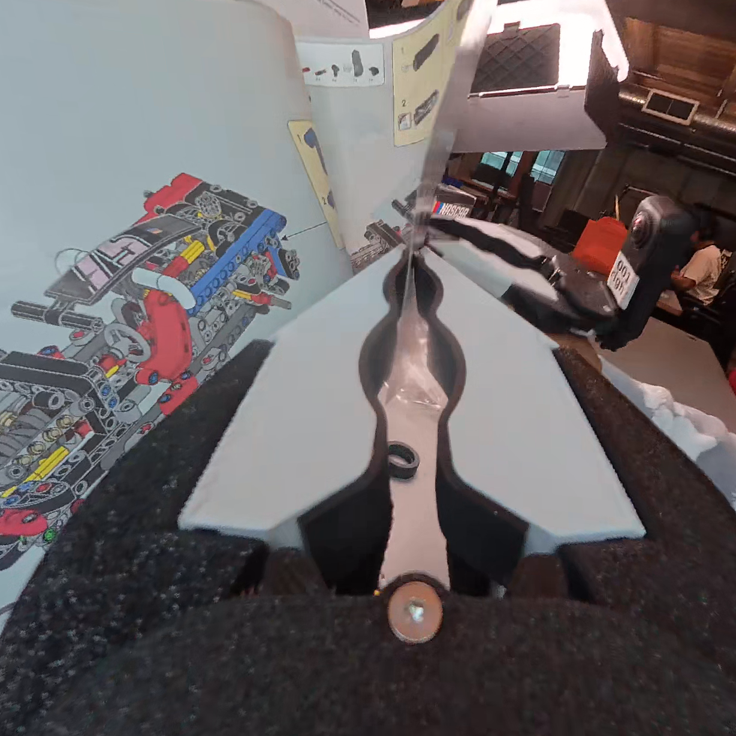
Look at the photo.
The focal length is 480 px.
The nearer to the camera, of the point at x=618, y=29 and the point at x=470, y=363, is the point at x=470, y=363.
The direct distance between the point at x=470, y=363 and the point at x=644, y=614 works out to 5 centimeters.
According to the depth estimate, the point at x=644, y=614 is 6 centimeters from the camera.
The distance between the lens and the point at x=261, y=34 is 23 centimeters.
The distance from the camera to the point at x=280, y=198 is 23 centimeters.
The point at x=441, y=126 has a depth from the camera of 12 centimeters.
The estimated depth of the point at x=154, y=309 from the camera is 19 centimeters.
